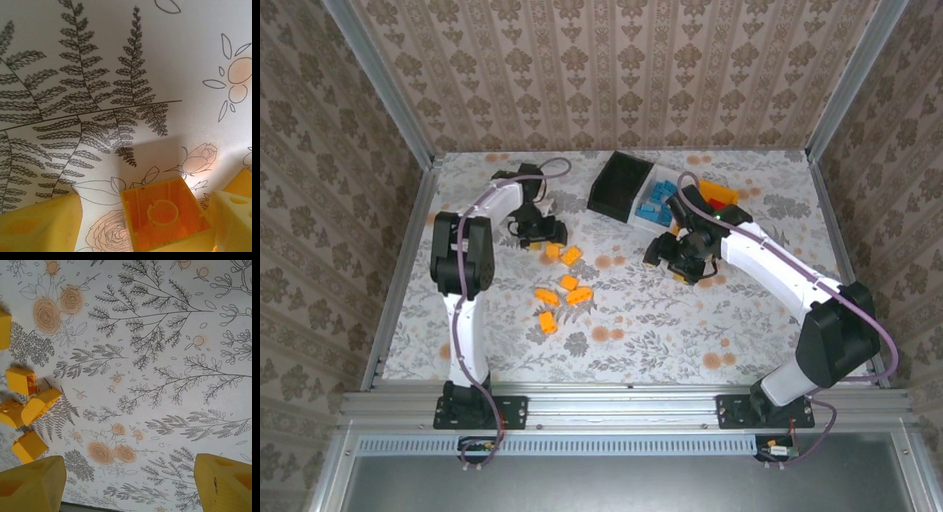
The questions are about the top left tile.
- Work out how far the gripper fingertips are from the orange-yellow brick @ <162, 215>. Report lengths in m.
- It's 0.012 meters.
